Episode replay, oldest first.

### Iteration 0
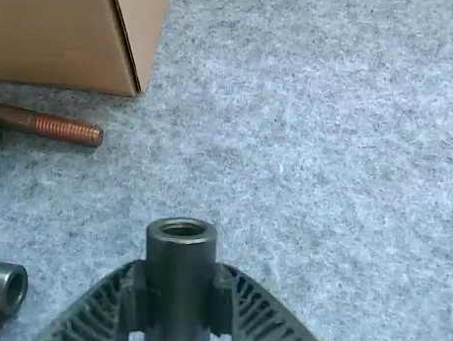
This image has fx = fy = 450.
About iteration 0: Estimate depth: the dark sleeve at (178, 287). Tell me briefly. It's roughly 0.110 m from the lens.

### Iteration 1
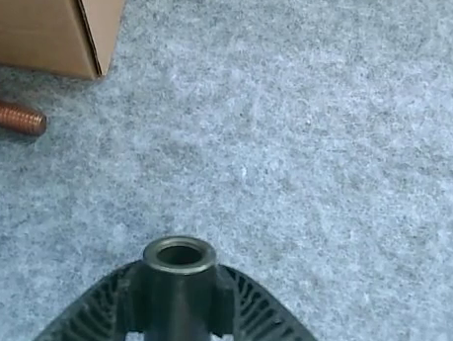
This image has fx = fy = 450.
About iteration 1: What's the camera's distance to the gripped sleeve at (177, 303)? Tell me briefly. Estimated at 0.107 m.
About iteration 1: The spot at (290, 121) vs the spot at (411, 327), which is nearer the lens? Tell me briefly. Pretty sure it's the spot at (411, 327).
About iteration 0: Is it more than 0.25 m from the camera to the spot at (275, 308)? no
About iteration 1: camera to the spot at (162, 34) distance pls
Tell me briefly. The depth is 0.180 m.
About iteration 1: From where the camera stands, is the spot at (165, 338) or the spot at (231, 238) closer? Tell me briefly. The spot at (165, 338) sits closer.
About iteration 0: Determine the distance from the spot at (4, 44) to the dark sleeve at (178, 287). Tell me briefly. About 0.119 m apart.
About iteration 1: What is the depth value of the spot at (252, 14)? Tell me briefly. The camera is 0.188 m from the spot at (252, 14).
